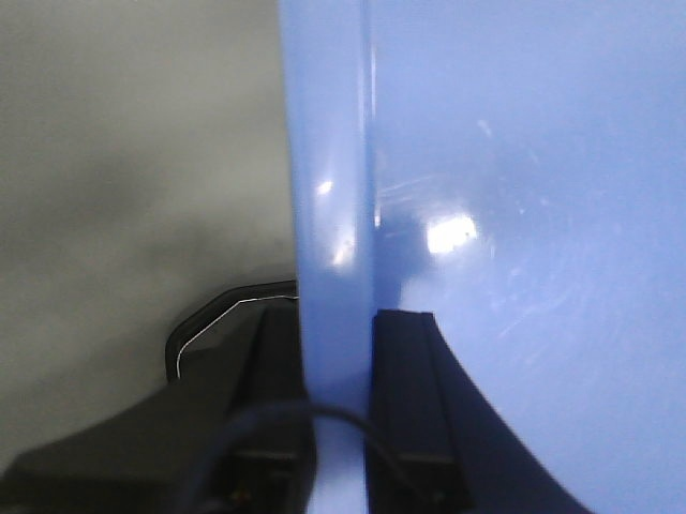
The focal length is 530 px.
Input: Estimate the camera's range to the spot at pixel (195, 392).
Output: 7.9 centimetres.
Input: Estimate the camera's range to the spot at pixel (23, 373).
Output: 97.4 centimetres.
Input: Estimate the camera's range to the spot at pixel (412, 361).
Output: 9.0 centimetres.
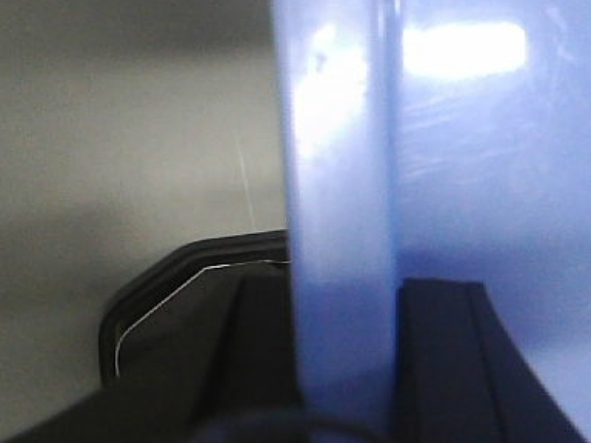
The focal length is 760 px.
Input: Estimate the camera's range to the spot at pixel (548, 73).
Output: 12.7 centimetres.
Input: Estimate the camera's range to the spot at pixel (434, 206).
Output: 13.3 centimetres.
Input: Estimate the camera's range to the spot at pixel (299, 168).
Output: 8.9 centimetres.
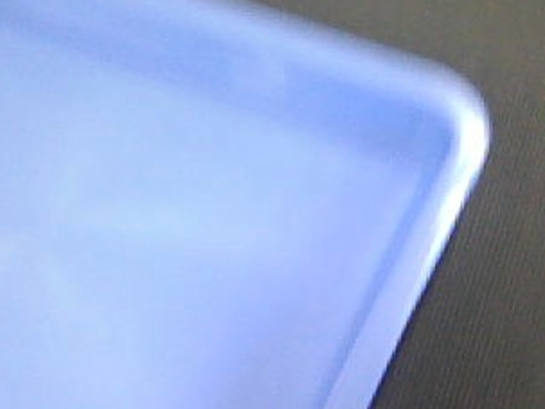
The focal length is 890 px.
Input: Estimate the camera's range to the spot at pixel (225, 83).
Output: 43.7 centimetres.
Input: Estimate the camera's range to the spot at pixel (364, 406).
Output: 32.8 centimetres.
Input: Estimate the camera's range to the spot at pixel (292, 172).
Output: 41.9 centimetres.
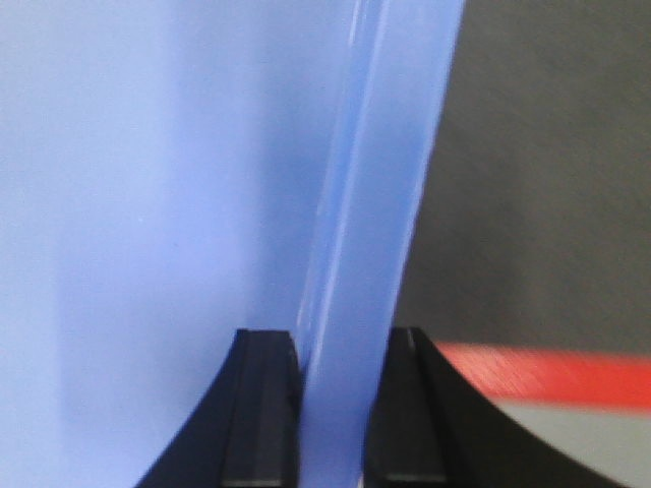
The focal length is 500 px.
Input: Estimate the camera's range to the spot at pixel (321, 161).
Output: 15.2 centimetres.
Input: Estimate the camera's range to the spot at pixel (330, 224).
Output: 10.0 centimetres.
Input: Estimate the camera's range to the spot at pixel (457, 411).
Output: 7.8 centimetres.
